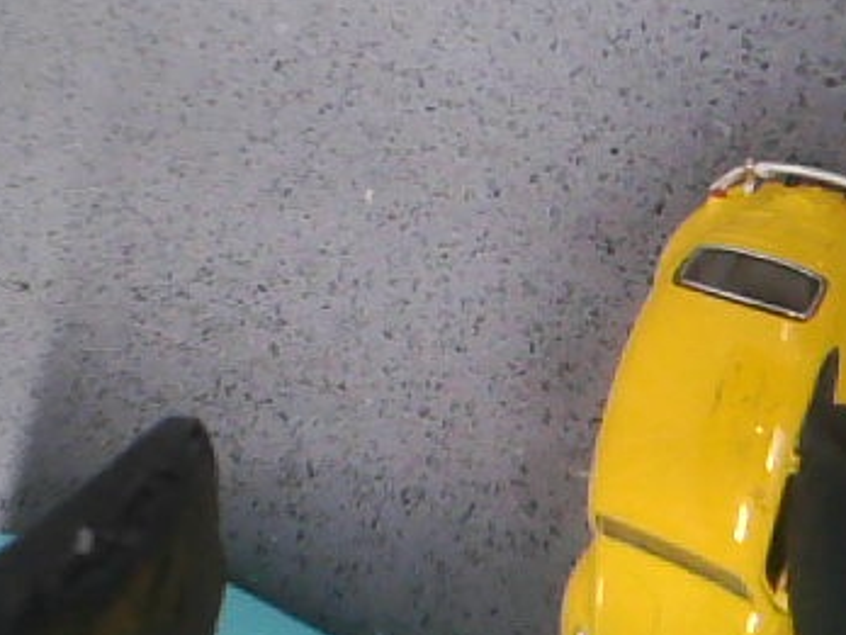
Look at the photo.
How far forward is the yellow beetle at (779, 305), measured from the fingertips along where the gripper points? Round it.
8 centimetres.
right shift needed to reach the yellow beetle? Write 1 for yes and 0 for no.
1
